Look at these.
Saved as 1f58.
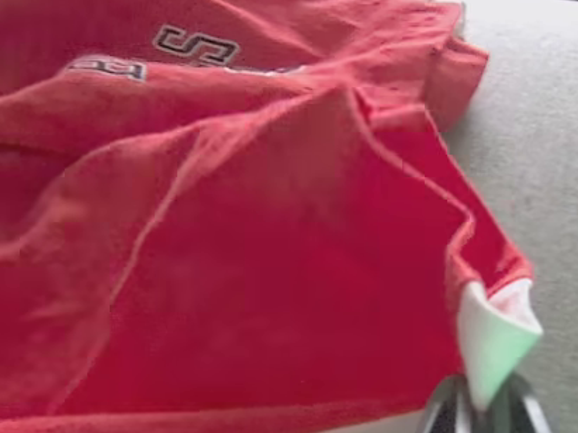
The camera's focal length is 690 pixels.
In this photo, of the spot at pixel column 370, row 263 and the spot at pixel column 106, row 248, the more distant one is the spot at pixel column 106, row 248.
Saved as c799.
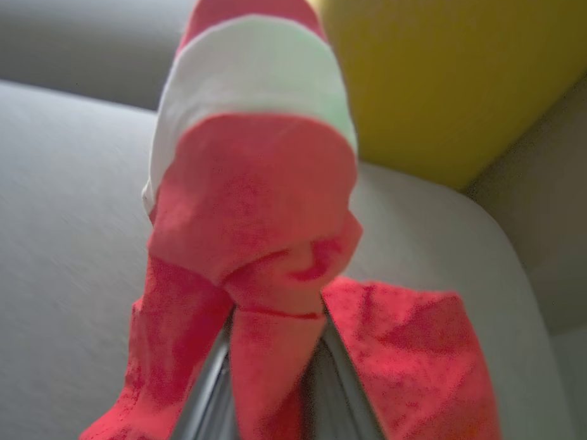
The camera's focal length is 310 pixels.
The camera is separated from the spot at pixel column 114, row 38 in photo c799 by 0.416 metres.
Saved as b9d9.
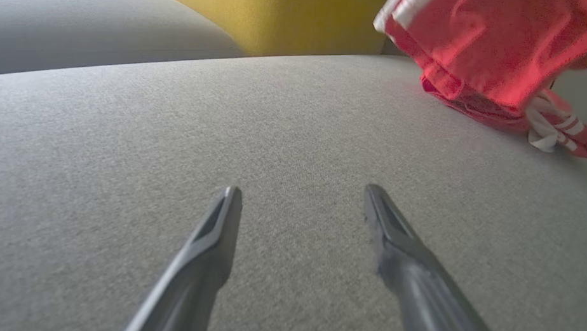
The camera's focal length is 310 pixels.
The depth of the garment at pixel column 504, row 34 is 0.266 metres.
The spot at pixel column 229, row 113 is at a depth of 0.238 metres.
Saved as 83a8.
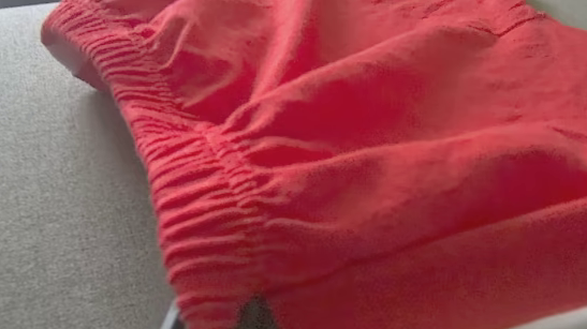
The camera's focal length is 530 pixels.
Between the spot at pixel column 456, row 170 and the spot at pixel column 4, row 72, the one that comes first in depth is the spot at pixel column 456, row 170.
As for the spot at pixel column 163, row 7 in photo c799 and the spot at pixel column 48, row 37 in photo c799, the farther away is the spot at pixel column 163, row 7 in photo c799.
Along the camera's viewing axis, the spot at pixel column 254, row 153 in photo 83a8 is 0.138 metres out.
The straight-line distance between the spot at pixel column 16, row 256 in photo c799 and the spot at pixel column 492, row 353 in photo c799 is 0.396 metres.
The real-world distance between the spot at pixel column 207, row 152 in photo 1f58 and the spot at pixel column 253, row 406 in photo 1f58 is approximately 0.057 metres.
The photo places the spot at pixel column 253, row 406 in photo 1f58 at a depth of 0.149 metres.
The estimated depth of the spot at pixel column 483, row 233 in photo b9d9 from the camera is 0.179 metres.
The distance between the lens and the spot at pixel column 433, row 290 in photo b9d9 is 0.064 metres.
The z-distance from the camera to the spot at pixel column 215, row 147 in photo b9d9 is 0.198 metres.
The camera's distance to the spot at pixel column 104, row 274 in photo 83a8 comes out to 0.167 metres.
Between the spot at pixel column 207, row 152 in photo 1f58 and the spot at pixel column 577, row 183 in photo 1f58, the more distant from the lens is the spot at pixel column 577, row 183 in photo 1f58.
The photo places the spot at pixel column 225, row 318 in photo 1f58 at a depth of 0.155 metres.
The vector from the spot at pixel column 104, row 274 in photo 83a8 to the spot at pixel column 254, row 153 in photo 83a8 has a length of 0.072 metres.
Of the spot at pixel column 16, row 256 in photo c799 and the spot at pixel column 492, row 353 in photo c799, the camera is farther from the spot at pixel column 492, row 353 in photo c799.
